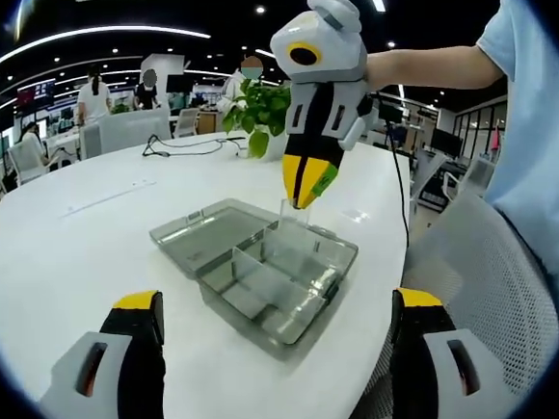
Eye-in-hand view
The z-distance from the camera to point (431, 100) is 393.6 cm.
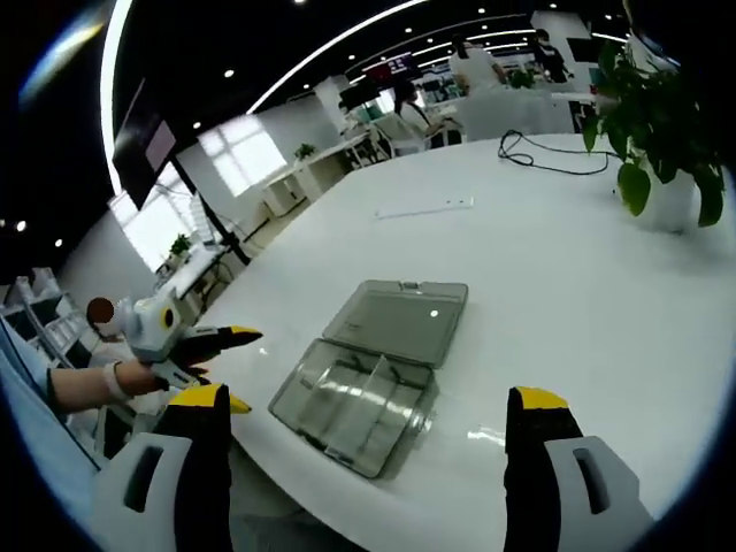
The z-distance from the camera to point (181, 186) is 334.6 cm.
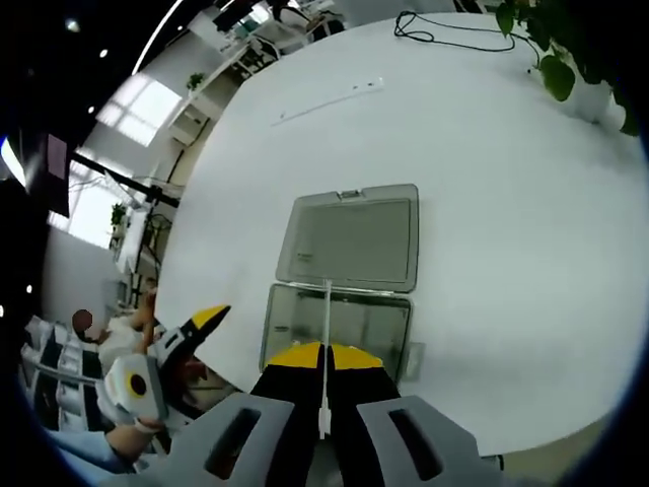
The z-distance from the camera to point (374, 320) is 22.1 cm.
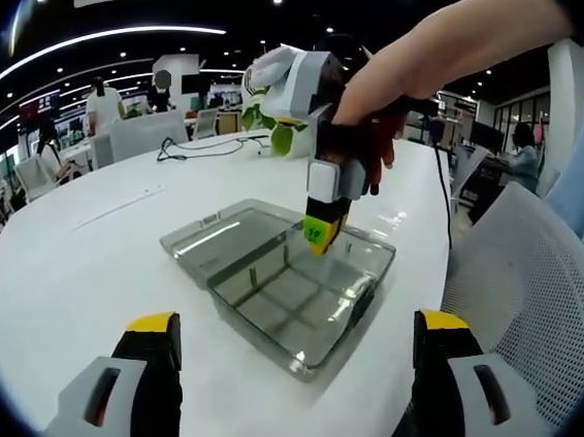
The z-distance from the camera to point (247, 295) is 21.2 cm.
